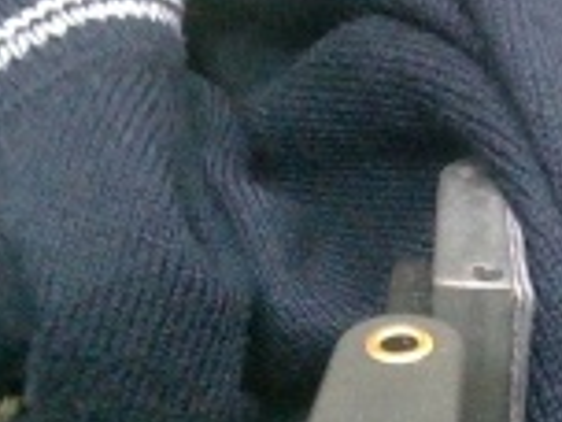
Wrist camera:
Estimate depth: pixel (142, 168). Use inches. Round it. 4 inches
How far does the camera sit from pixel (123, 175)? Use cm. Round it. 10 centimetres
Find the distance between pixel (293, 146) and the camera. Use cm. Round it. 12 centimetres
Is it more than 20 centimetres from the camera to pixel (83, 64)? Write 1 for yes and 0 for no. 0
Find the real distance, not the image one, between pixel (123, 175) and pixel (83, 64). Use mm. 16 millimetres
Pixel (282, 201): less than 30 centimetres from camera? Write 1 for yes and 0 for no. 1
